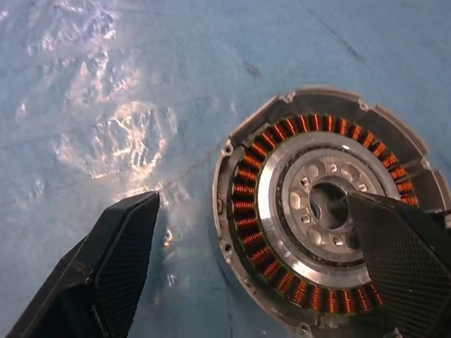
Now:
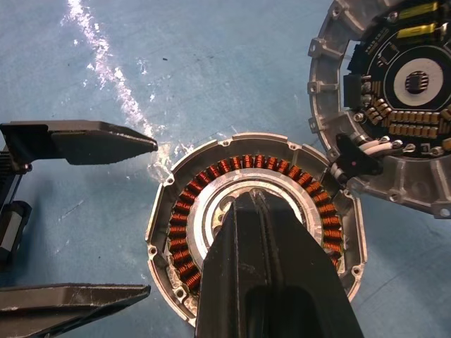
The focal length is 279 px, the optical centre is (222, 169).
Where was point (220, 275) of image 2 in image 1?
on the gripper
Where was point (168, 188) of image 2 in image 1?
moved
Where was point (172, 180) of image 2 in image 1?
moved
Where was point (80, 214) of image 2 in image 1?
out of view
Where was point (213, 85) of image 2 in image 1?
[40, 62]
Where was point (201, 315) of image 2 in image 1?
on the gripper
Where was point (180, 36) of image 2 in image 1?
out of view
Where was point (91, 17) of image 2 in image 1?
out of view
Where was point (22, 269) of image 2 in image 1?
out of view
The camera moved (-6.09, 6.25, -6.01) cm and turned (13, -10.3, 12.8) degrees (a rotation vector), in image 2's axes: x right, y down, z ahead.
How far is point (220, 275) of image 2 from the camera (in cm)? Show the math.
In image 1: it moves with the camera, so can't triangulate
Depth by eye ≈ 6.2 cm
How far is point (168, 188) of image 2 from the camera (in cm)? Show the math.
In image 1: it moved, so can't triangulate
Depth by eye ≈ 13.4 cm
